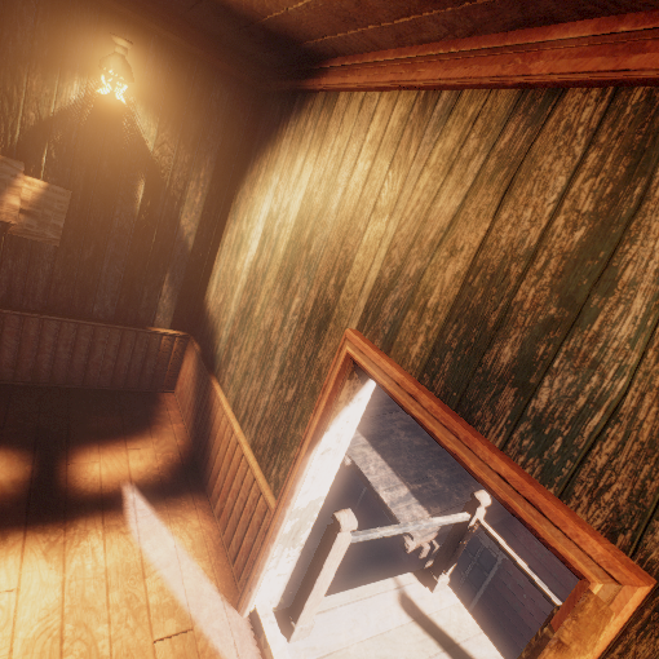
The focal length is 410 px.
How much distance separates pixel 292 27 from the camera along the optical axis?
2.93 meters

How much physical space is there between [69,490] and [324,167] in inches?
134

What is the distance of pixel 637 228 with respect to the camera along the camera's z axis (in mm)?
1348

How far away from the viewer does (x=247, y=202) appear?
4483mm

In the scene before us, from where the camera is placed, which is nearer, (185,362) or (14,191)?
(14,191)

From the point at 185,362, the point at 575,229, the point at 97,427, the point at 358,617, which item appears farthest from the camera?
the point at 185,362

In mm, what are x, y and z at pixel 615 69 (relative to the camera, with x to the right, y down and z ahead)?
(1009, -915, 1406)

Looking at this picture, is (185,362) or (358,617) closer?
(358,617)

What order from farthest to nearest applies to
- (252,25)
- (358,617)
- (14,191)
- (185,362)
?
(185,362)
(14,191)
(358,617)
(252,25)

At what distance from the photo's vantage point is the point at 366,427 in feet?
29.1

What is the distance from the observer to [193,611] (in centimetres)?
300

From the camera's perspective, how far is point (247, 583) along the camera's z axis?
9.98 ft

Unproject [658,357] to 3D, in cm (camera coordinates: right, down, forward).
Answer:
(105, 9, 124)

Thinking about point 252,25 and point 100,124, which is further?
point 100,124

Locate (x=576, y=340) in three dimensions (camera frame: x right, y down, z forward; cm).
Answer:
(91, 4, 146)

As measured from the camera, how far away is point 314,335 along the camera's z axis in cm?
297

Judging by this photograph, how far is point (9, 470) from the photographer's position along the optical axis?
142 inches

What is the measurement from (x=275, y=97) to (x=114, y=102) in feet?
4.79

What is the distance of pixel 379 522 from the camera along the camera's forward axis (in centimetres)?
1012

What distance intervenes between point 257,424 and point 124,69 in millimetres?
3449

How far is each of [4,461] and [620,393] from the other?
4498mm

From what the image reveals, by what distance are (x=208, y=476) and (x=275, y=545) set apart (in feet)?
4.82

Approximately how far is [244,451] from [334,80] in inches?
118
